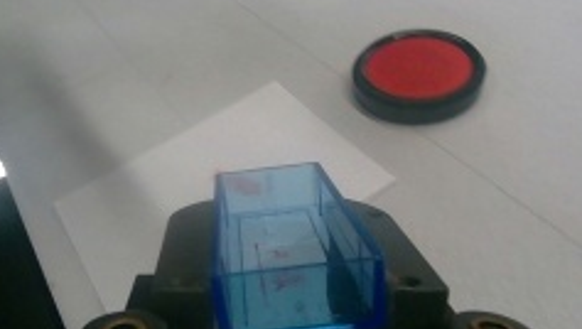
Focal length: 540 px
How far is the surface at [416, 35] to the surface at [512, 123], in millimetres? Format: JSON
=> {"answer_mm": 79}
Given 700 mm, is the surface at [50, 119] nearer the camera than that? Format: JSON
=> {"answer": true}
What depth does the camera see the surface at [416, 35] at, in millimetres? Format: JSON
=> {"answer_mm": 325}
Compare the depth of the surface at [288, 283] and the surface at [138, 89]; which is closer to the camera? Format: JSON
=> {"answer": "surface at [288, 283]"}
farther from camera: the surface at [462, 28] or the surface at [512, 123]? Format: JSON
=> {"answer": "surface at [462, 28]"}
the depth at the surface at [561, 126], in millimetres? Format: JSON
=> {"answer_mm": 279}
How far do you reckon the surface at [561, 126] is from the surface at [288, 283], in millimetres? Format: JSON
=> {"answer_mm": 242}
